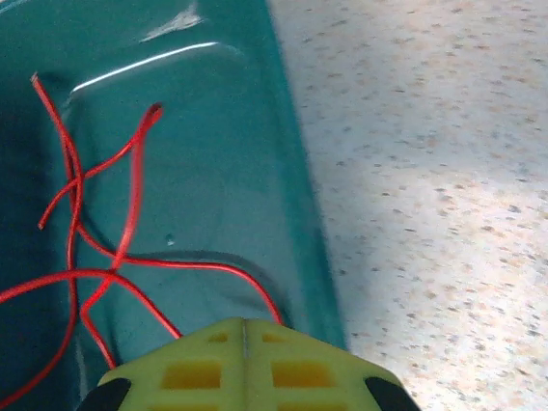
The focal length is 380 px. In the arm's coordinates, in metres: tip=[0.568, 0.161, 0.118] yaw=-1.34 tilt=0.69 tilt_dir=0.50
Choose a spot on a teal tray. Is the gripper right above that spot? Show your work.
Teal tray: pixel (126, 36)
Spot straight below the gripper: (287, 305)
Error right in the image ≈ -0.081 m
Error up in the image ≈ 0.144 m
Image right, in the arm's axes = (cos(yaw), sin(yaw)) = (cos(-1.34), sin(-1.34)) = (0.229, -0.973)
Image up, in the arm's axes = (-sin(yaw), cos(yaw)) = (0.973, 0.229)
Move = error right * image right + error up * image up = -0.081 * (0.229, -0.973) + 0.144 * (0.973, 0.229) = (0.122, 0.112) m
Goal = tip + move = (0.568, 0.161) + (0.122, 0.112) = (0.690, 0.273) m
Distance to move = sqrt(0.122^2 + 0.112^2) = 0.166 m
Lined up (within 0.02 m)? 0.166 >= 0.02, so no
